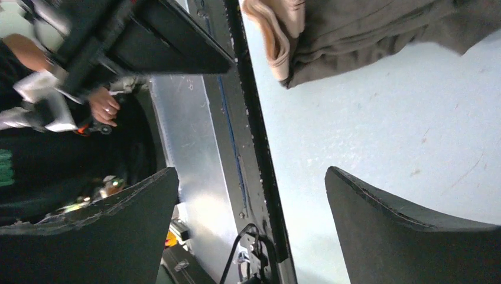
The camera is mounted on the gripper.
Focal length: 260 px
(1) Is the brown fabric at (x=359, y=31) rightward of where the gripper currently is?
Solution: yes
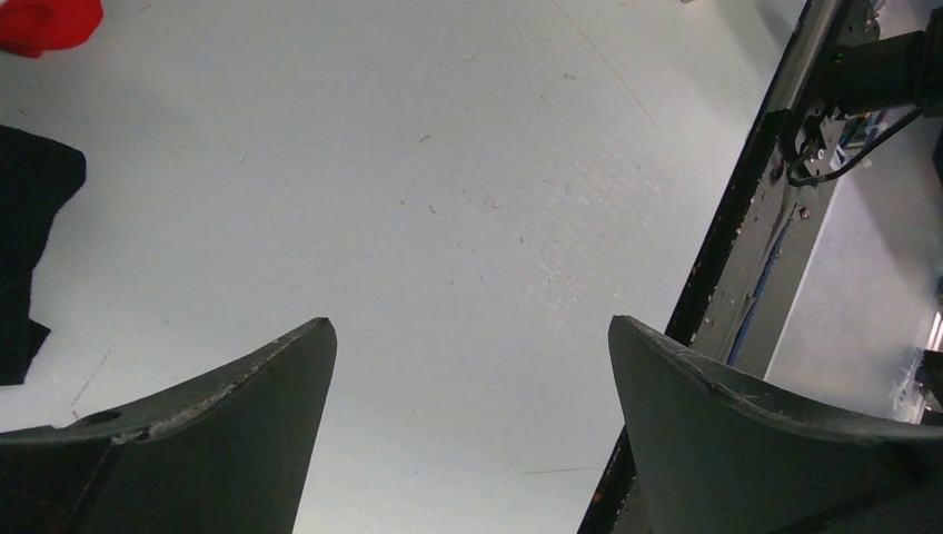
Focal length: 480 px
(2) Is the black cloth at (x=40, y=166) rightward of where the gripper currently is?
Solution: no
